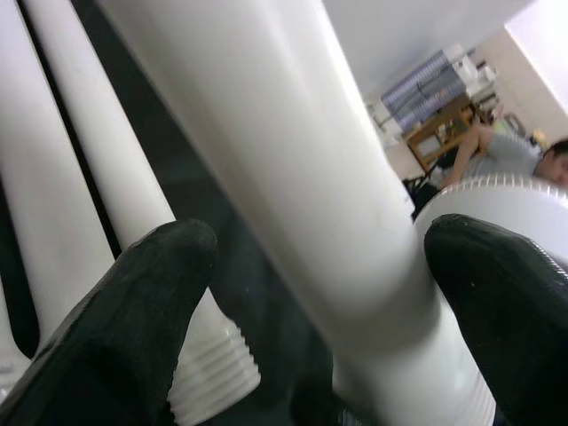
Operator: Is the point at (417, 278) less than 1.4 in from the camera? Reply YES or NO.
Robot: NO
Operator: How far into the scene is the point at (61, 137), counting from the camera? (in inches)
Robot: 7.7 in
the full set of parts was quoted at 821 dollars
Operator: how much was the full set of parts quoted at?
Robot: 821 dollars
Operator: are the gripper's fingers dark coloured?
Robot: yes, they're black
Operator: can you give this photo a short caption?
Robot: gripper close to white plastic tubes
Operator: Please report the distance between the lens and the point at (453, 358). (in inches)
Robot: 3.7 in
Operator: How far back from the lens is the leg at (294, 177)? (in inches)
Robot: 2.9 in
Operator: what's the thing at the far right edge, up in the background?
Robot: a person with dark hair
